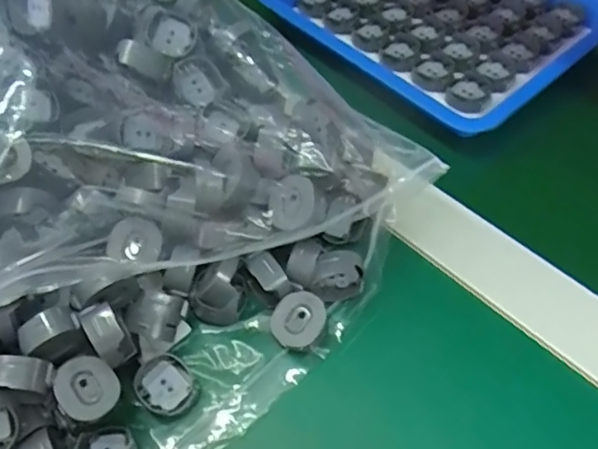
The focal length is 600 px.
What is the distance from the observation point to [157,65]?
1.003 feet

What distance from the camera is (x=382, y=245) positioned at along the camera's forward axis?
302 mm

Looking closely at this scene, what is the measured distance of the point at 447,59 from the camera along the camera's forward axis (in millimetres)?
409

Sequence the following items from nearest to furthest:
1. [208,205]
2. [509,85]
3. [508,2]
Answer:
[208,205]
[509,85]
[508,2]

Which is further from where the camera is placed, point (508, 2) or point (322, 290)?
point (508, 2)

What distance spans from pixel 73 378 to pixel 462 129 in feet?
0.834

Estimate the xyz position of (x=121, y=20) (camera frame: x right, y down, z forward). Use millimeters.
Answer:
(-93, -107, 314)

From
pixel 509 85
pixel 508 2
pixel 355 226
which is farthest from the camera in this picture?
pixel 508 2

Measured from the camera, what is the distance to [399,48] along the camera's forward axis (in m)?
0.421

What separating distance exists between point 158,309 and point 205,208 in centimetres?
5.5

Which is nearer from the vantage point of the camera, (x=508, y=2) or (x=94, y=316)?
(x=94, y=316)

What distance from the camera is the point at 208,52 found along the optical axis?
13.06 inches

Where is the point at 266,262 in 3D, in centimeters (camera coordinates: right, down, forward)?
(-1.6, 1.9, 30.2)

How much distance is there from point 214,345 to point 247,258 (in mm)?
47

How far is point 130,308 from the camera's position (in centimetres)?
29.1

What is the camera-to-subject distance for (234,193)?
0.294 m

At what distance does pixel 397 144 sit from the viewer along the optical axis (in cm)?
32.0

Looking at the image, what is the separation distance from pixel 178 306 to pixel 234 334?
0.105 feet

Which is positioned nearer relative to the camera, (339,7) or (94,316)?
(94,316)

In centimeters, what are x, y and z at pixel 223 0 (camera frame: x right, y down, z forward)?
(-4.2, -12.4, 33.1)

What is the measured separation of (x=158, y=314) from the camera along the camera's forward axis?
292 millimetres

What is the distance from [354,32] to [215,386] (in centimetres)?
27.7

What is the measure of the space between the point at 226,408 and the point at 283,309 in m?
0.054
